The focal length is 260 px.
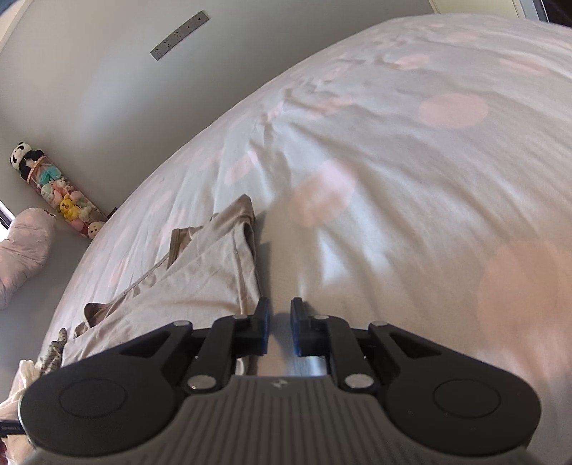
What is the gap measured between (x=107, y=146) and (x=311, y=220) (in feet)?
6.588

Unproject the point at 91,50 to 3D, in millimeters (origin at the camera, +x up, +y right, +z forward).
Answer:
(1289, -1302, 1104)

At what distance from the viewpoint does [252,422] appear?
4.4 cm

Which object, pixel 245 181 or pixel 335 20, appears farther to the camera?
pixel 335 20

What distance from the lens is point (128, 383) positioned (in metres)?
0.049

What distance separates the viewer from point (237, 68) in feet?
4.589

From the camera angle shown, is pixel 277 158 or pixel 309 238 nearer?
pixel 309 238

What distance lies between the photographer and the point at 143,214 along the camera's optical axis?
0.543m

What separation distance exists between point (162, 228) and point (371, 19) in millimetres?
1823

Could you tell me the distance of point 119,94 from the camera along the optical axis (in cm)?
136.0

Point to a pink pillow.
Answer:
(21, 250)

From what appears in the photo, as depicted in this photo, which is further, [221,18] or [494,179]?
[221,18]

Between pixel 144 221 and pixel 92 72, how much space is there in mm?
1673

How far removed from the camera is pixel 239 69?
1.405 metres

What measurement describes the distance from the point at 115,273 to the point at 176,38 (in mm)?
1589

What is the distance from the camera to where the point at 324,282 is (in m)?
0.149

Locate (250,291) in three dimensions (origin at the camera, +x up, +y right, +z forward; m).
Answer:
(-0.032, -0.020, 0.163)

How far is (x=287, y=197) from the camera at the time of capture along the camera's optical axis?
0.754 feet
